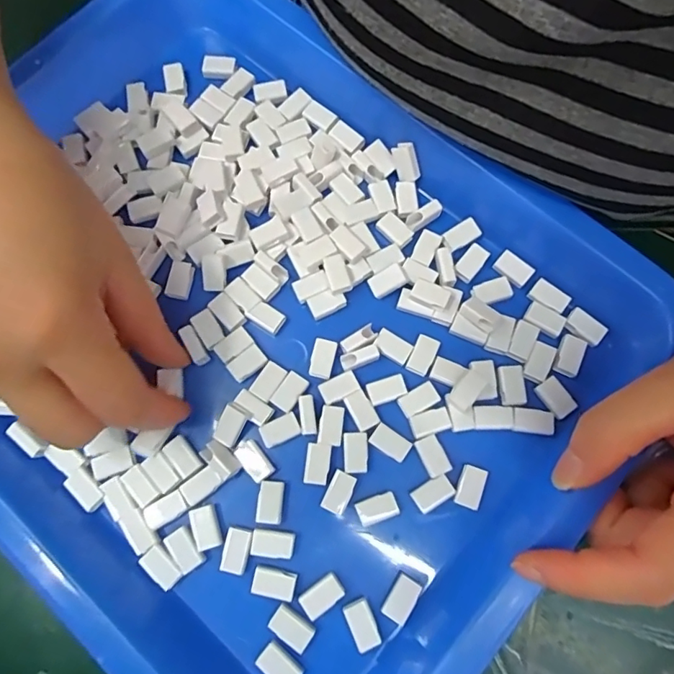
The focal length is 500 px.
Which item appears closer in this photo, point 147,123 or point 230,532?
point 230,532

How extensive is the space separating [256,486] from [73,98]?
0.221 m

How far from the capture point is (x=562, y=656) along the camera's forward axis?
206 mm

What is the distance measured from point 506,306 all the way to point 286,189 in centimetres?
12.4

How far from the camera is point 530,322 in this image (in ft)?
0.777

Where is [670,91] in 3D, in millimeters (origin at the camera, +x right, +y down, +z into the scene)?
(108, -80, 163)

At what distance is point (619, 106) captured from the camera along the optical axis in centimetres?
17.3

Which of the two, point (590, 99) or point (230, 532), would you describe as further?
point (230, 532)

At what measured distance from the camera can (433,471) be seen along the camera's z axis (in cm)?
22.0

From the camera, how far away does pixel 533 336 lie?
0.235m

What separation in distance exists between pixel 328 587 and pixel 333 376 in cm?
8.9

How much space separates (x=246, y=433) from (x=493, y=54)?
0.582 ft

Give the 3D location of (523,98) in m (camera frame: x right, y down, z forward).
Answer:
(0.069, -0.088, 0.185)

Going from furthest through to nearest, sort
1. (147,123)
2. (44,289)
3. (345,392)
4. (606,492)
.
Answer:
(147,123) → (345,392) → (606,492) → (44,289)

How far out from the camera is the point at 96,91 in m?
0.267

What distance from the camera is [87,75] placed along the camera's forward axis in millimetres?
263

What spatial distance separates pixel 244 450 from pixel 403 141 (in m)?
0.167

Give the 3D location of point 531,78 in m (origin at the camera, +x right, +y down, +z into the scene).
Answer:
(0.069, -0.092, 0.178)

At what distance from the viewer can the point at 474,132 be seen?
20.4cm

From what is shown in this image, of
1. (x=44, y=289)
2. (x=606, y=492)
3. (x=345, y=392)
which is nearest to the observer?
(x=44, y=289)

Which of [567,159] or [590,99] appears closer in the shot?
[590,99]

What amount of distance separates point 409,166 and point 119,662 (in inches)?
9.55

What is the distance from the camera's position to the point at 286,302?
0.246m
